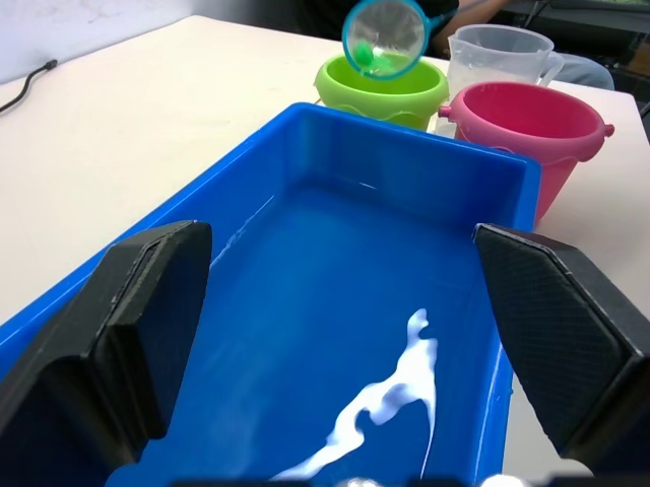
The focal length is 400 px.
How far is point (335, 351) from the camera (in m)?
0.23
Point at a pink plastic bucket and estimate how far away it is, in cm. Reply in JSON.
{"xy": [542, 124], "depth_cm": 33.3}
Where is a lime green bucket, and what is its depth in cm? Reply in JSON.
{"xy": [404, 100], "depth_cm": 31.7}
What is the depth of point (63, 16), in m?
0.61
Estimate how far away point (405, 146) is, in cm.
29.9
